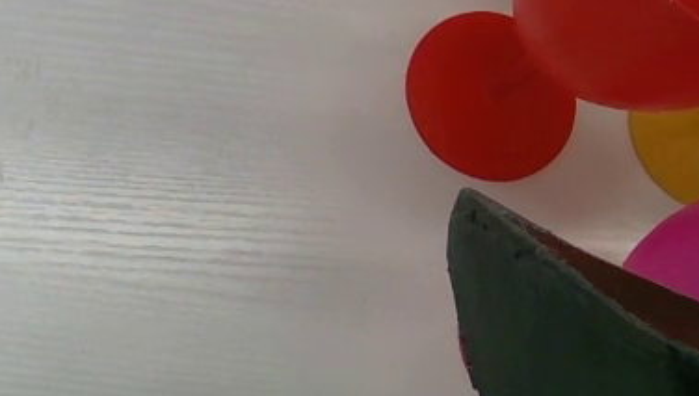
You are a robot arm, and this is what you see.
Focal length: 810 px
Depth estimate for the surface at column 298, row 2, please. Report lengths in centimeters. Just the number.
33.7
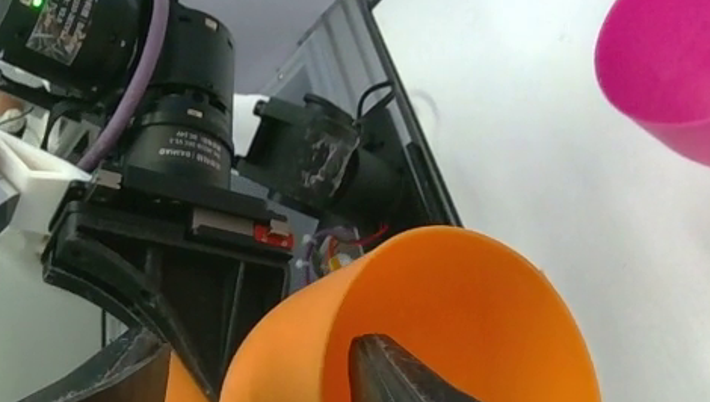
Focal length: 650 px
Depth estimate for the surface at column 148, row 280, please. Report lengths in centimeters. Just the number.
25.8
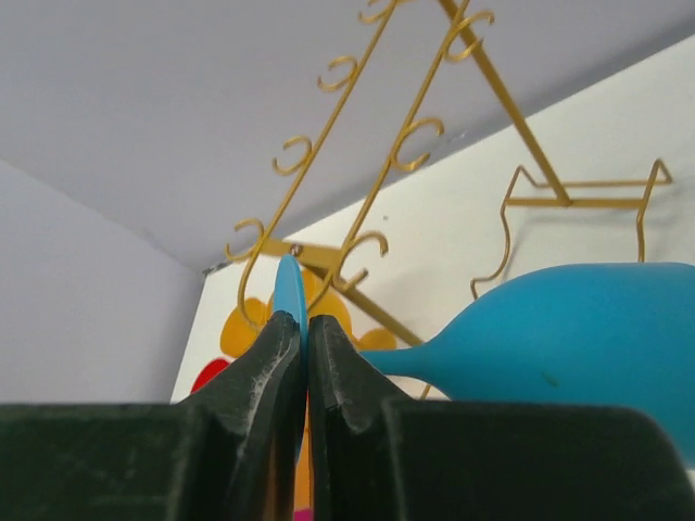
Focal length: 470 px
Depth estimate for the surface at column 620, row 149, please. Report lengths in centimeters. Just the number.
57.0
